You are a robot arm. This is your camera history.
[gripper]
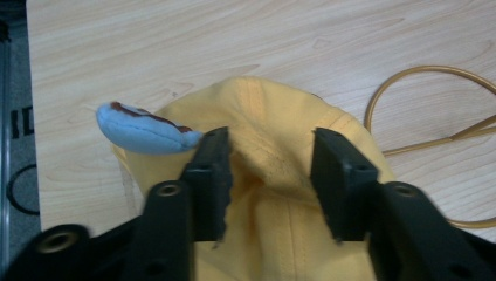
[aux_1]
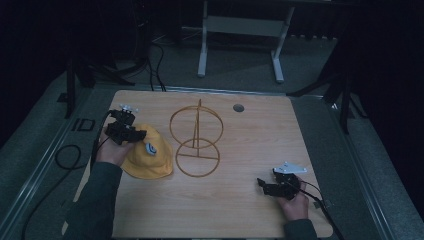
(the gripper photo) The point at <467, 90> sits 256 millimeters from the camera.
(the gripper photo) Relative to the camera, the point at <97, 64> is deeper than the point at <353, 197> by 198 millimeters.
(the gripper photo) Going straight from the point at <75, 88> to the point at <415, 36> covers 373 millimeters.
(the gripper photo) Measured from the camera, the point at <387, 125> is 245 millimeters away.
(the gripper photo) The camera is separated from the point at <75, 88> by 265 millimeters.
